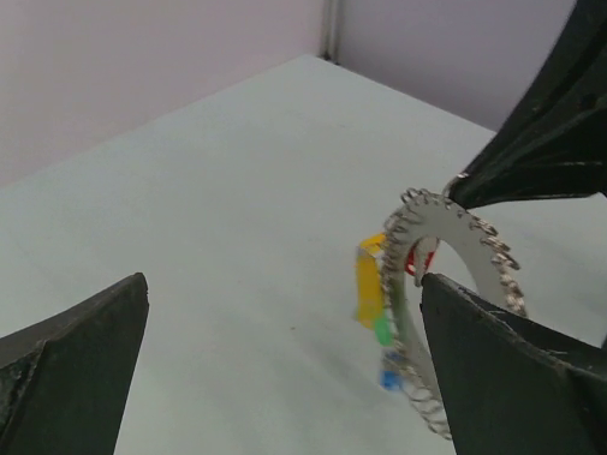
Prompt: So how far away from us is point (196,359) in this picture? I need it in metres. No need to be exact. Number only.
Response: 0.46

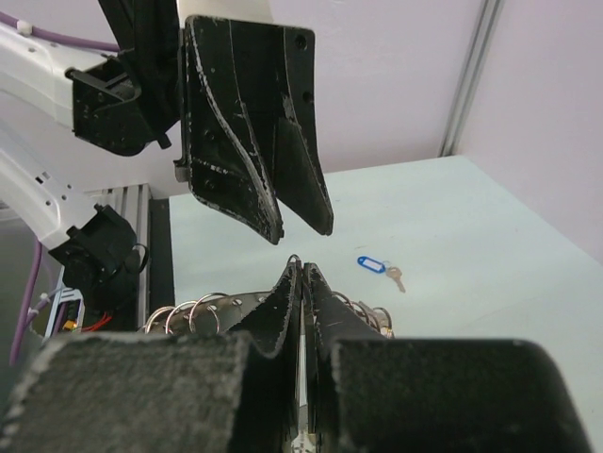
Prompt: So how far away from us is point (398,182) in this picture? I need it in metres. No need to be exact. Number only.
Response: 0.81

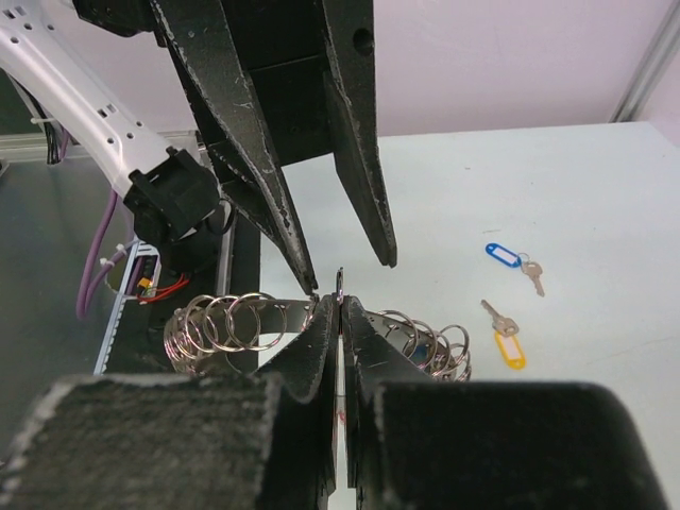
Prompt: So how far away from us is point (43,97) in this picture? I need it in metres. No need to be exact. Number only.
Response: 0.38

